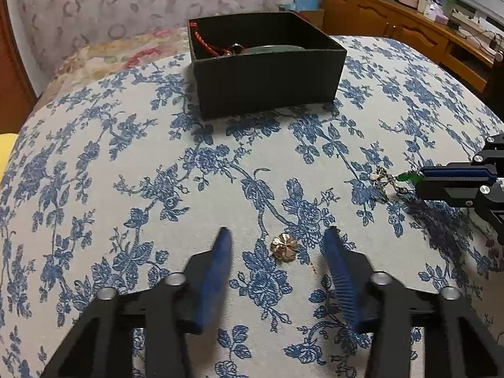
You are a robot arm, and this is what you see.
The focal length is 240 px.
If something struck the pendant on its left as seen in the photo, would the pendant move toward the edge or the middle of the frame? the edge
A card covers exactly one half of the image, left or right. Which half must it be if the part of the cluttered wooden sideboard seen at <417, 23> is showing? left
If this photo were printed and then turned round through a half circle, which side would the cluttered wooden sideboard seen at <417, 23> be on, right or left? left
